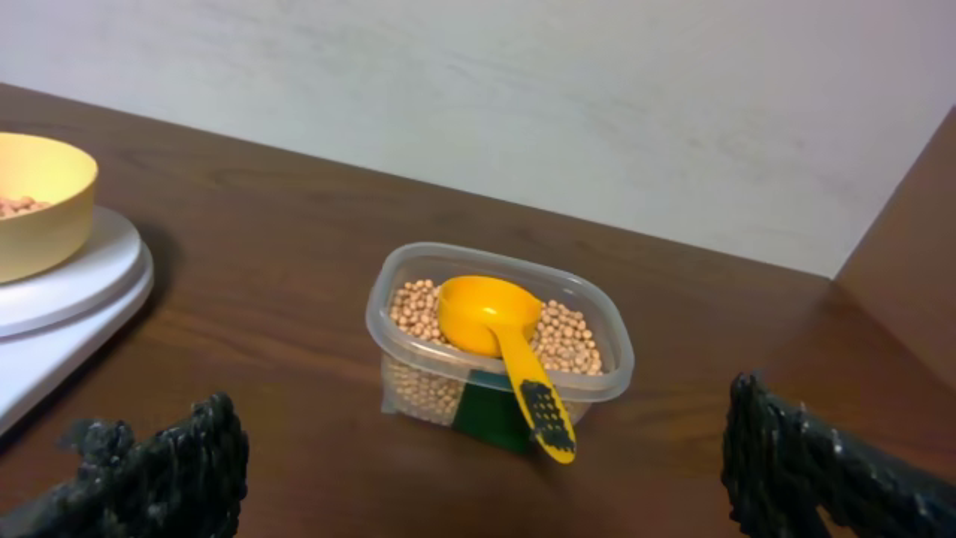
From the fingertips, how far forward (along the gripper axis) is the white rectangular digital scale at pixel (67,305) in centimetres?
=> 15.6
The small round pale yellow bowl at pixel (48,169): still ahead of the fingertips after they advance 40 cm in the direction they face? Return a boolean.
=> false
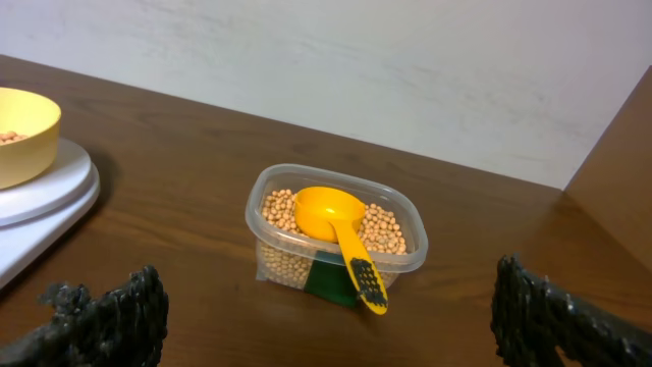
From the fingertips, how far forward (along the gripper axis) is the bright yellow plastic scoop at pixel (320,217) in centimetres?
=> 17.3
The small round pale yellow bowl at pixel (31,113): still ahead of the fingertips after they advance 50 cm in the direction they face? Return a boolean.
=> false
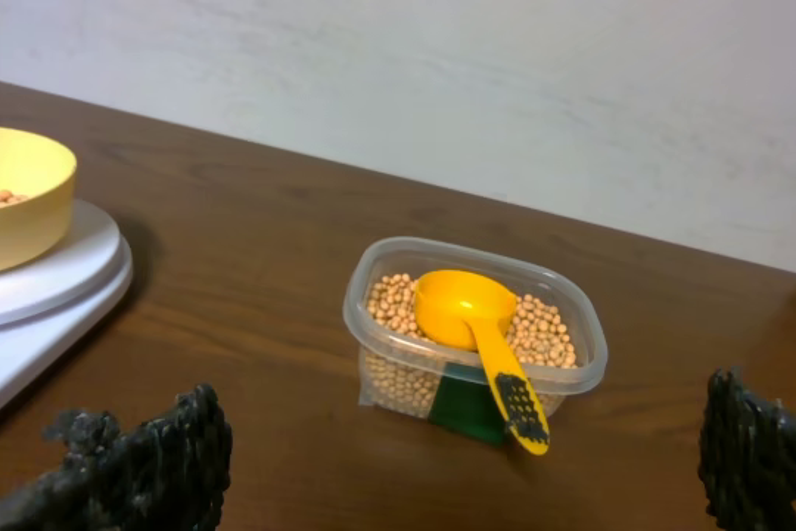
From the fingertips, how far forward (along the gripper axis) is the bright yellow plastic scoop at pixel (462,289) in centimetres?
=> 21.6
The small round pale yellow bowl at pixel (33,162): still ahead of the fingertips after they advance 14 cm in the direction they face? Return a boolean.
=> true
